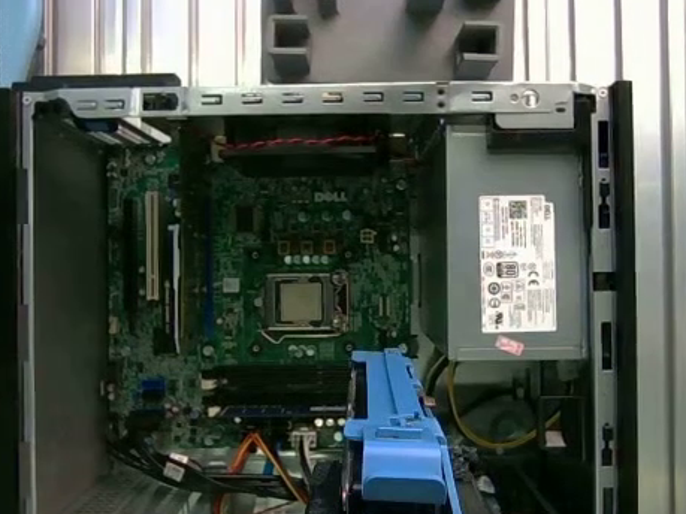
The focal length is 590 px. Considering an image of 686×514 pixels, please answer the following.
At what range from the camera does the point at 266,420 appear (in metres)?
0.47

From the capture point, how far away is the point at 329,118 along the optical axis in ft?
1.08

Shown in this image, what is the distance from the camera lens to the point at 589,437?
0.33 metres

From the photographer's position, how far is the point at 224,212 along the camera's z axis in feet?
1.57

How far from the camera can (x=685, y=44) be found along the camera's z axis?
490 millimetres

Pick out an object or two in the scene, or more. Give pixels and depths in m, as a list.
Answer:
- blue carrier [396,463]: 0.126 m
- power supply [507,257]: 0.334 m

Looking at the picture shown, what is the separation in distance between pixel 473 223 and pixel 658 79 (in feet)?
0.92

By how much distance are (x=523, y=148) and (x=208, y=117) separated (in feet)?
0.58

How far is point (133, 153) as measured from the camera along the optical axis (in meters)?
0.48

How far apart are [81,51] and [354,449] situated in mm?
466

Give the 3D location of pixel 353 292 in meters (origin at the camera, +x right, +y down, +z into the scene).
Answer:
(0.009, 0.028, 0.476)

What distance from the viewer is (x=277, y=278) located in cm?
47.4

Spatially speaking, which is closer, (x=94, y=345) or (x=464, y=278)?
(x=464, y=278)

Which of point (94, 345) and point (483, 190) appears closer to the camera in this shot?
point (483, 190)

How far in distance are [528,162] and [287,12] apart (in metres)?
0.26

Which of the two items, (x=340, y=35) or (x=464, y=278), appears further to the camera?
(x=340, y=35)

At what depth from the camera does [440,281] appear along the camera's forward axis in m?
0.37

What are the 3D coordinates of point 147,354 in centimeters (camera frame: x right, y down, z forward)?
(-15.7, 7.8, 47.7)
